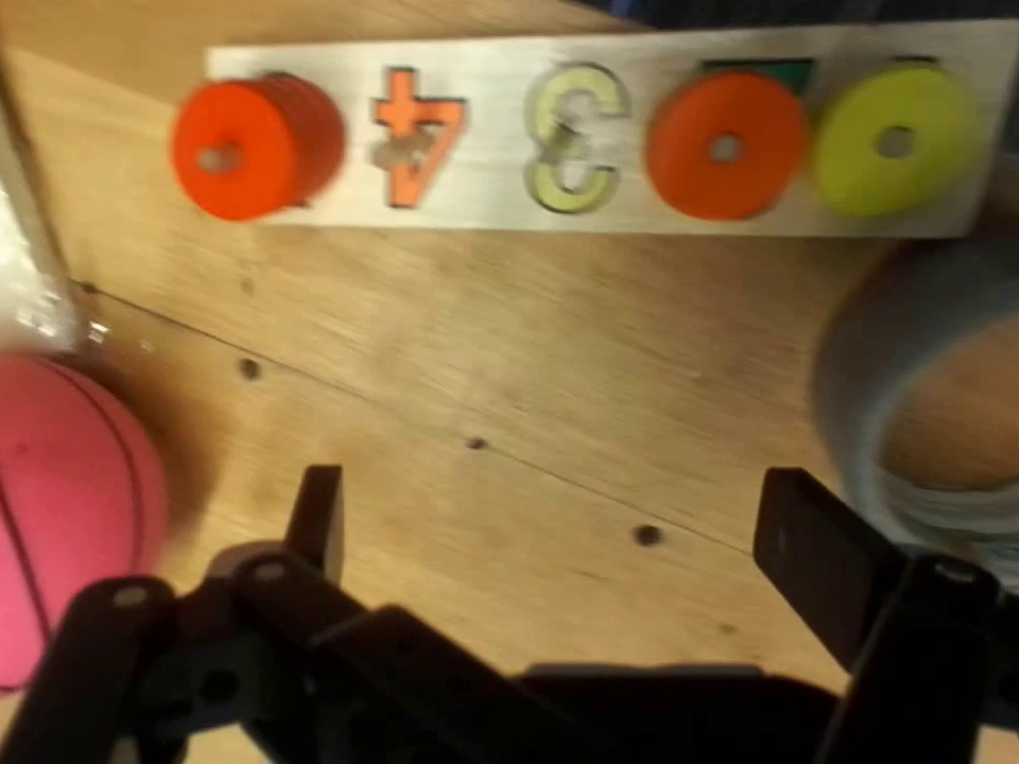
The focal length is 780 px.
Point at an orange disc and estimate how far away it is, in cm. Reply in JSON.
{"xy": [730, 125], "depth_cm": 19.0}
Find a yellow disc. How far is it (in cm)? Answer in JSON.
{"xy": [896, 144], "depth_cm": 19.3}
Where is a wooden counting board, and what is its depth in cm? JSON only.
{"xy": [797, 131], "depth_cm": 18.7}
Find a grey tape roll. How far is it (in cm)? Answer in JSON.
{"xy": [952, 288], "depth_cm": 19.0}
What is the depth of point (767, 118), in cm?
18.7
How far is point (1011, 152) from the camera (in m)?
0.206
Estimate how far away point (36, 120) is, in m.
0.271
